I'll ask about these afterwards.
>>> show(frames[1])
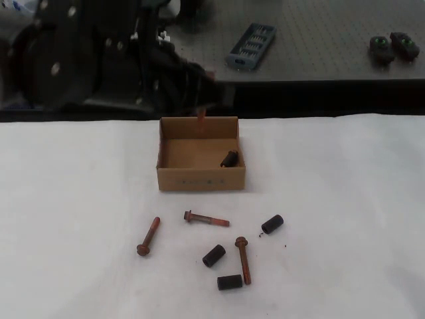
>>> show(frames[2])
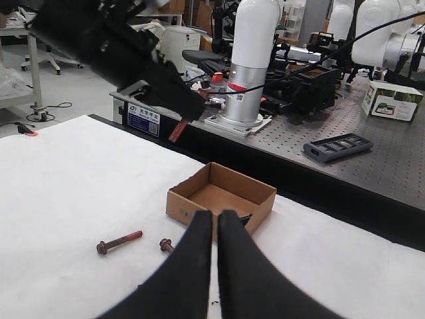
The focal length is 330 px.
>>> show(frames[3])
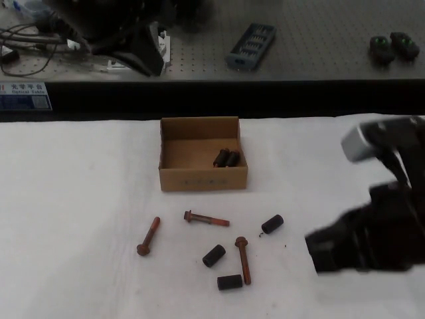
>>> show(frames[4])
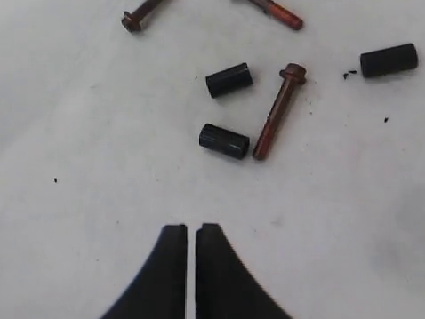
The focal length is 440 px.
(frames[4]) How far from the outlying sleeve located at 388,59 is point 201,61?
0.138 meters
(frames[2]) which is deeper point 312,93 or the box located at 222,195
point 312,93
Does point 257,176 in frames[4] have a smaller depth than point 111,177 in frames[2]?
yes
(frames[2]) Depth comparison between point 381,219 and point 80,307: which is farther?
point 381,219
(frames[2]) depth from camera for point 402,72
0.674 meters
